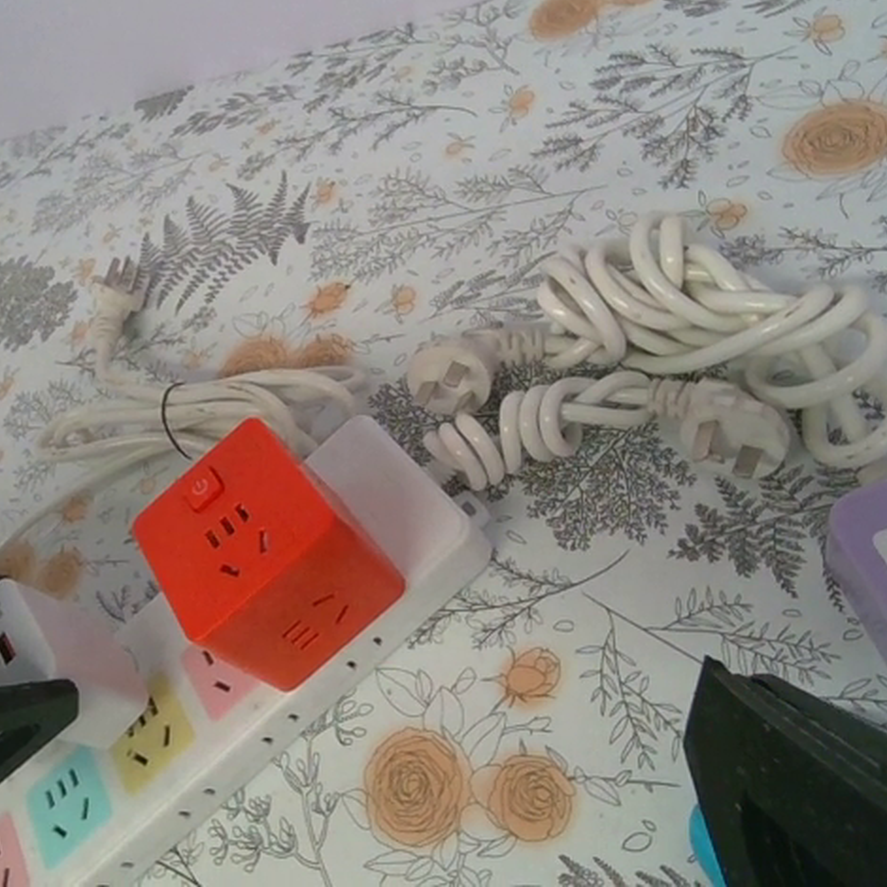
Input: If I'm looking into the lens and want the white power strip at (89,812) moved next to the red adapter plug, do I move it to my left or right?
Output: left
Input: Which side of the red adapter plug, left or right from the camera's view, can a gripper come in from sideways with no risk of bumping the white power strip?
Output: right
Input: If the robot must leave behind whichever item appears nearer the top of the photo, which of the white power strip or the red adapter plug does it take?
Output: the white power strip
